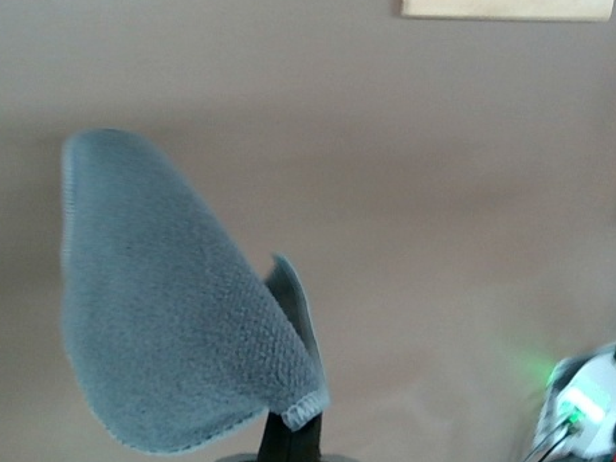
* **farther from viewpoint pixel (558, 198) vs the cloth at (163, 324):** pixel (558, 198)
